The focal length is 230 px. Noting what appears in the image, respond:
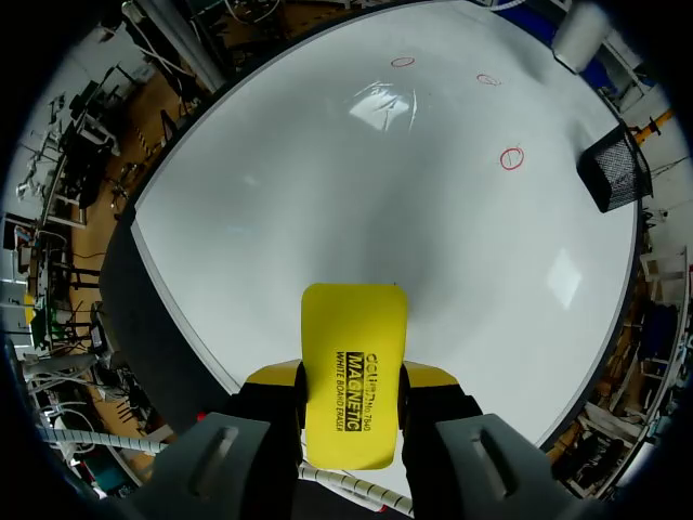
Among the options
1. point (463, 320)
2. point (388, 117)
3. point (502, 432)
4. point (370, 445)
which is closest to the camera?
point (502, 432)

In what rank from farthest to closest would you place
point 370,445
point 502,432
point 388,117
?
point 388,117
point 370,445
point 502,432

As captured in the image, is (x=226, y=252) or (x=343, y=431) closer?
(x=343, y=431)

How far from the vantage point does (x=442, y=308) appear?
16.2 cm

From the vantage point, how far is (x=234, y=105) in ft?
0.649

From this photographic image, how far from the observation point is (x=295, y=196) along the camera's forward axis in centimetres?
17.8

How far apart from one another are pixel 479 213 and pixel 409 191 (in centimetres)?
6.2

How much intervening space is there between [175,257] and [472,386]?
30.5 centimetres

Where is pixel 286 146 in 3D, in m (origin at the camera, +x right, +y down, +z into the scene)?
(-0.060, -0.109, 0.184)

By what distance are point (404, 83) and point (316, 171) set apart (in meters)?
0.143

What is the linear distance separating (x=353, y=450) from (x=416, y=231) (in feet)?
0.495

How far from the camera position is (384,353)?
91 millimetres

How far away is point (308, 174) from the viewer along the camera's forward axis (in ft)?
0.588

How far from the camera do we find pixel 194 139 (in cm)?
19.9

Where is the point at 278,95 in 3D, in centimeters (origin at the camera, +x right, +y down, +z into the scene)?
(-8.1, -18.8, 19.3)

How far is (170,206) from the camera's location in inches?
7.54

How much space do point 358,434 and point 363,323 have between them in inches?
2.19

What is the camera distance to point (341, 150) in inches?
7.06

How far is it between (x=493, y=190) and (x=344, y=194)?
0.131m

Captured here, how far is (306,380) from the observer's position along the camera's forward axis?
0.291ft

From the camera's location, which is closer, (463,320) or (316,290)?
(316,290)

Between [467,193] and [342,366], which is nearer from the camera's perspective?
[342,366]

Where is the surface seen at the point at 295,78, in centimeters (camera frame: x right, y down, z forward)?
(-6.7, -21.8, 19.4)
